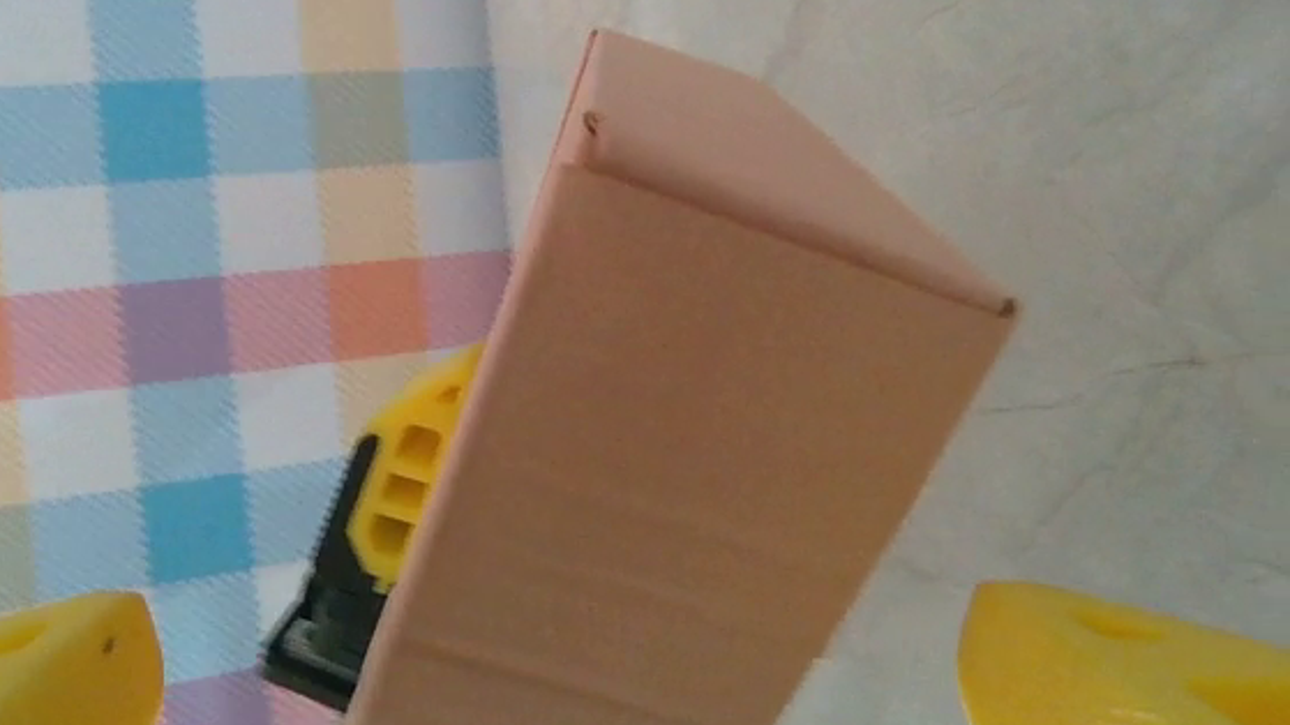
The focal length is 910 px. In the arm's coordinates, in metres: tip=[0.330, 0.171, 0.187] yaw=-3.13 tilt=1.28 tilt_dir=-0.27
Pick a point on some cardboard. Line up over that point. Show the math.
Cardboard: pixel (739, 356)
Where the gripper would land: right of the picture
Gap right in the picture ≈ -0.004 m
Gap up in the picture ≈ 0.026 m
Picture right, in the arm's axes = (cos(yaw), sin(yaw)) = (cos(-3.13), sin(-3.13)) = (-1.000, -0.012)
Picture up, in the arm's axes = (-sin(yaw), cos(yaw)) = (0.012, -1.000)
Move = gap right * picture right + gap up * picture up = -0.004 * (-1.000, -0.012) + 0.026 * (0.012, -1.000) = (0.004, -0.026) m
New position = tip + move = (0.330, 0.171) + (0.004, -0.026) = (0.334, 0.145) m
Distance to move = sqrt(0.004^2 + (-0.026)^2) = 0.026 m
Already lined up (within 0.02 m)? 0.026 >= 0.02, so no
